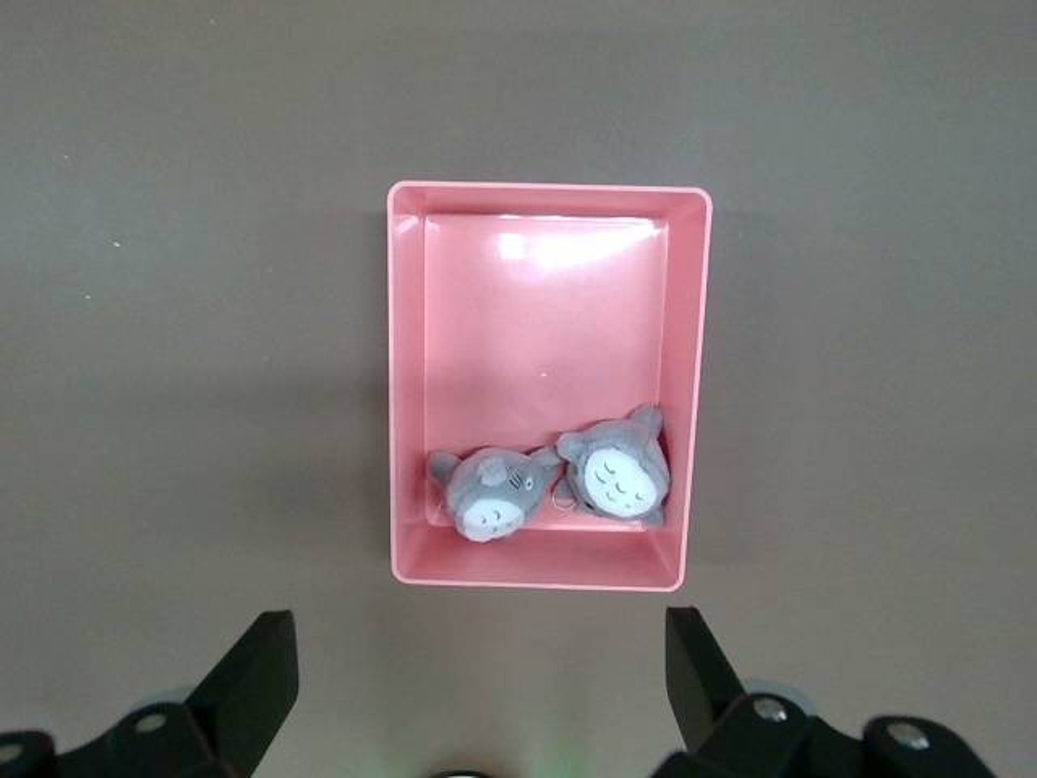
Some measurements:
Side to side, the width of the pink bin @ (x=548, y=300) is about 24.4 cm.
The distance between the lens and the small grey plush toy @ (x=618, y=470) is 52.7 cm.
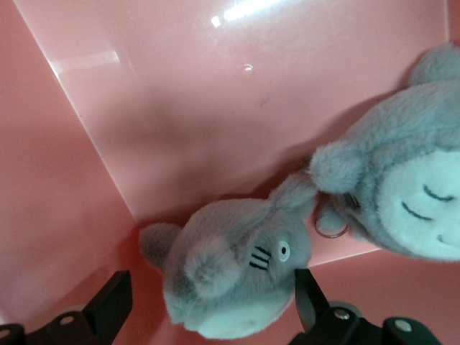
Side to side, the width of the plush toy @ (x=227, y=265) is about 8.3 cm.
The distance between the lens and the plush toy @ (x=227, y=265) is 12.1 cm.
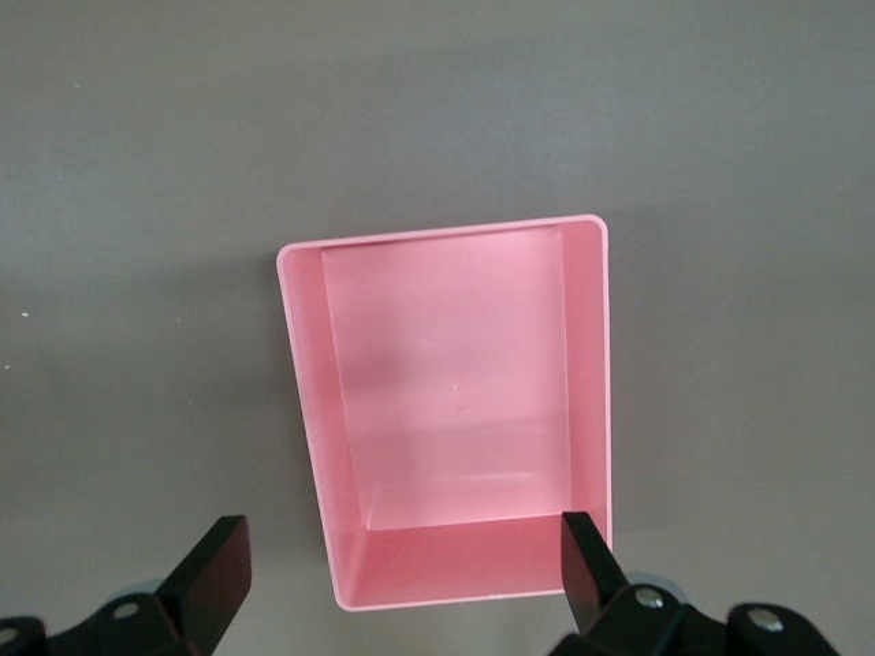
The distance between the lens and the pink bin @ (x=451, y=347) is 50.3 cm.
